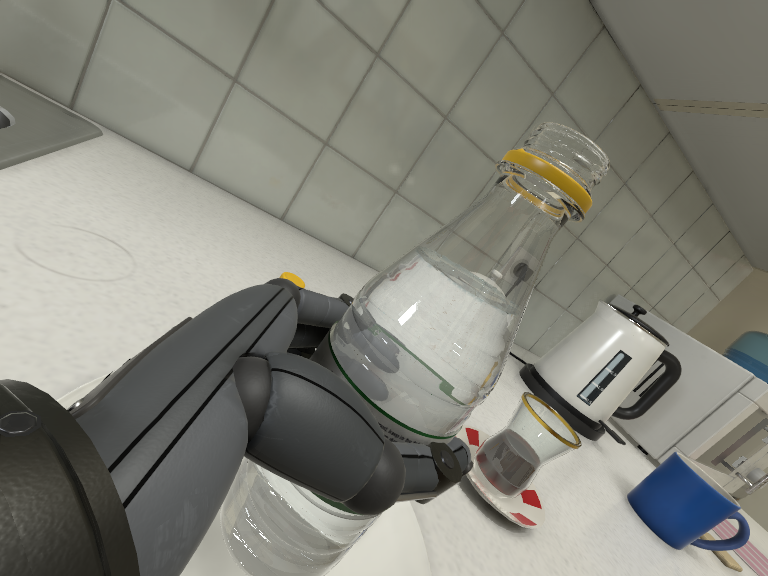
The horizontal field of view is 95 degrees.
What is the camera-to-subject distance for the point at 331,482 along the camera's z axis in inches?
3.13

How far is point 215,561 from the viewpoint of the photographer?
148mm

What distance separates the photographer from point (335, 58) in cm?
52.8

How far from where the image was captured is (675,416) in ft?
2.511

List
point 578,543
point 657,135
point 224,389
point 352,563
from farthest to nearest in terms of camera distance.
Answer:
point 657,135 > point 578,543 > point 352,563 > point 224,389

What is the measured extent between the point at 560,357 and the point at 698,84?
524mm

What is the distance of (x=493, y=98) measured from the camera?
624 millimetres

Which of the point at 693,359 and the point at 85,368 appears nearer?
the point at 85,368

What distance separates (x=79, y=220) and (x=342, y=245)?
0.426 m

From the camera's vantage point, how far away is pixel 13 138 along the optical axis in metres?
0.328

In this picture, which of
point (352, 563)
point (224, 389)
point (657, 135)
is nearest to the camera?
point (224, 389)

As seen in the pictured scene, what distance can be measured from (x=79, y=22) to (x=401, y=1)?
42.0 cm

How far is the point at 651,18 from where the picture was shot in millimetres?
544

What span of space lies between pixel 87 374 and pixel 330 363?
6.24 inches

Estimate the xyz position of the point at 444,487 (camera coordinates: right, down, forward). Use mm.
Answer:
(18, 60, 106)

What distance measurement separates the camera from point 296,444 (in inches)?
2.93

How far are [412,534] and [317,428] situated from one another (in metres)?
0.173

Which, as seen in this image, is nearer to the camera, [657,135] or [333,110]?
[333,110]

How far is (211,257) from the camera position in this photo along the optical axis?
1.211 feet

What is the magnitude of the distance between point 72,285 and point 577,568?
448 mm

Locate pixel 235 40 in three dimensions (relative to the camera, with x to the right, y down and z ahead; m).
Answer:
(-0.204, -0.341, 0.484)

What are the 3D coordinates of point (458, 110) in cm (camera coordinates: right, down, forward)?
(13.1, -31.1, 61.7)

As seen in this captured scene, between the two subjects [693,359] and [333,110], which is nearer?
[333,110]
